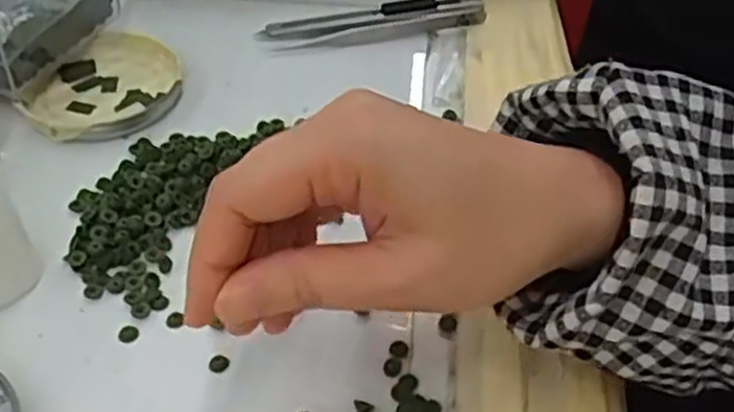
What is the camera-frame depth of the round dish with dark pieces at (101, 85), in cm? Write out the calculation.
Opposite edges: (55, 140), (165, 45)
True size parallel to the image plane ≈ 7.4 cm
Apparent size = √((165 - 55)² + (140 - 45)²) = 145 px
Focal length ≈ 790 px
Distance = focal length · true size / apparent size = 790 · 7.4 / 145 = 40.3 cm
